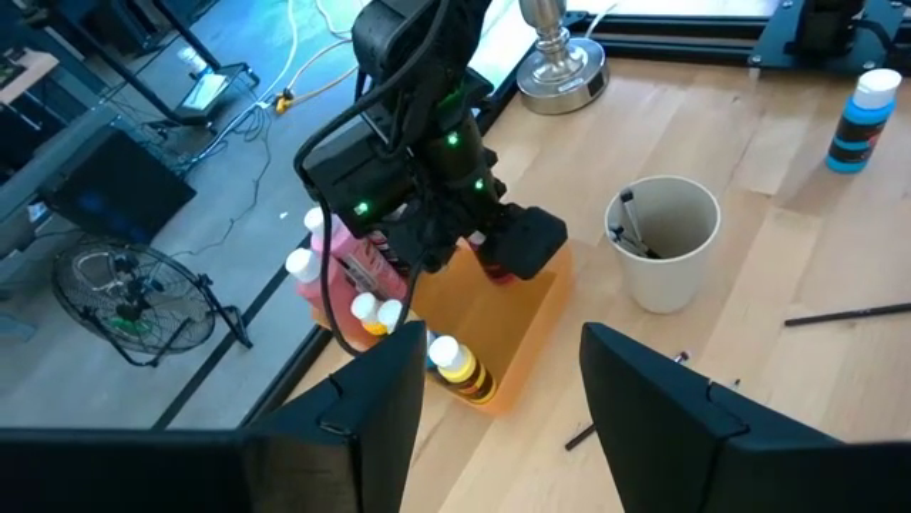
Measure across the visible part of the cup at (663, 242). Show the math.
Real size ≈ 12.6 cm
Endpoints: (644, 308), (682, 178)
Apparent size = √((682 − 644)² + (308 − 178)²) = 135 px
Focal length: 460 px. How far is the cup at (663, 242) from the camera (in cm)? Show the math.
Depth = focal length × real size / apparent size = 460 × 12.6 / 135 = 42.9 cm
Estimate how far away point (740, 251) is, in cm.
45.4
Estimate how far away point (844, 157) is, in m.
0.446
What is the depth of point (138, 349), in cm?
188.8
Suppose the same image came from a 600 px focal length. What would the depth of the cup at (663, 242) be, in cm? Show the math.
Depth = focal length × real size / apparent size = 600 × 12.6 / 135 = 56.0 cm
